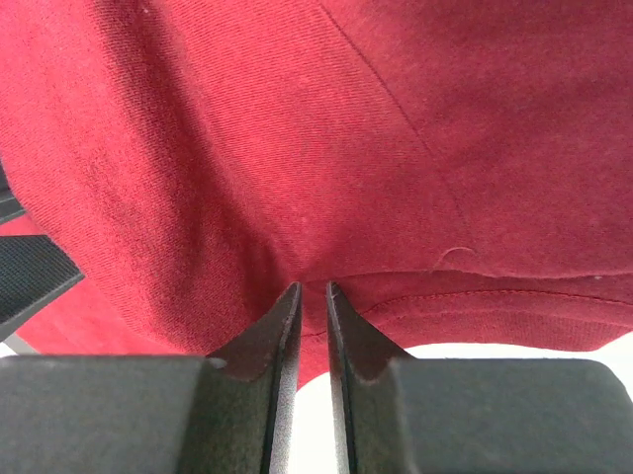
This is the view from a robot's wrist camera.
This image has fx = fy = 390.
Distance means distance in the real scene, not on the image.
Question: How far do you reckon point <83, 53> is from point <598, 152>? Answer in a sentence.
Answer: That's roughly 141 mm.

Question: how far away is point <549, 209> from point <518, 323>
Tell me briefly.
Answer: Estimated: 41 mm.

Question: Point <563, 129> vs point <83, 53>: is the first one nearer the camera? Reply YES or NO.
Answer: YES.

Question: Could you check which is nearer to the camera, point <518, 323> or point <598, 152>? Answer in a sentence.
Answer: It looks like point <598, 152> is nearer.

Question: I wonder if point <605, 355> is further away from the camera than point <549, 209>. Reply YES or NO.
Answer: YES.

